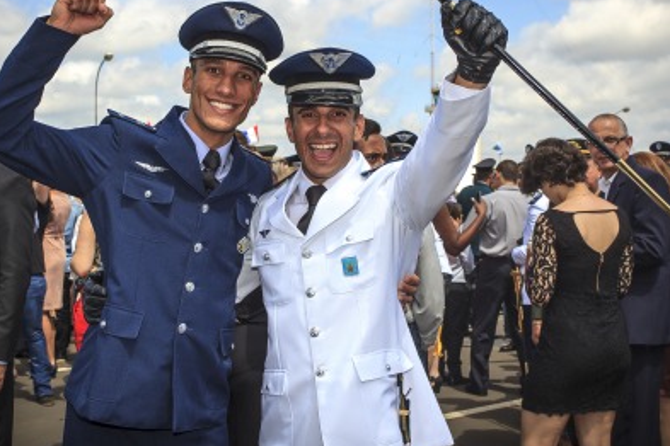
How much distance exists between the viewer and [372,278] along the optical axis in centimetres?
251

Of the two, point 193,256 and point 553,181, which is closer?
point 193,256

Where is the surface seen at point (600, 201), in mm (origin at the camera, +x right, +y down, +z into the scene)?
(1600, -132, 4228)

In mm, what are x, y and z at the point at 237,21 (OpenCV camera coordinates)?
(-363, -755, 2536)

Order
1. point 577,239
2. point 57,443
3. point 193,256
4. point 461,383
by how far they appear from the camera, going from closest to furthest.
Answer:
point 193,256, point 577,239, point 57,443, point 461,383

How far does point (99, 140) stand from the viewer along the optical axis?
2.40 m

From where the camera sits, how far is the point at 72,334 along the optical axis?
11.7 m

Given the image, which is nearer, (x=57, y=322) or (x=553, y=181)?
(x=553, y=181)

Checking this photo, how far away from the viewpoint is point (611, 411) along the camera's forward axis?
163 inches

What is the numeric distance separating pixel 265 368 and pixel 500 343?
10271 millimetres

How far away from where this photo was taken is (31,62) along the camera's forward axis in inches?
81.1

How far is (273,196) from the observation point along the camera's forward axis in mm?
2731

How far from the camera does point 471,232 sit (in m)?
6.81

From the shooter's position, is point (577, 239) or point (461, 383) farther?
point (461, 383)

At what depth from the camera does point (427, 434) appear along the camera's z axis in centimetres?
259

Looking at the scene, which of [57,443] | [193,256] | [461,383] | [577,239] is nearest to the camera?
[193,256]

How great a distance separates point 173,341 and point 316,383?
0.51 m

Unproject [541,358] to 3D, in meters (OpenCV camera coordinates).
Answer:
(1.20, 0.79, 4.16)

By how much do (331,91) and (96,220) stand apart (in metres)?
1.02

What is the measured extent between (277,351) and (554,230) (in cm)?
221

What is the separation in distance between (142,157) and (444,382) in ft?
24.1

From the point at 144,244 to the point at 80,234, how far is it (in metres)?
4.11

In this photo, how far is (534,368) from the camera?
13.7 ft
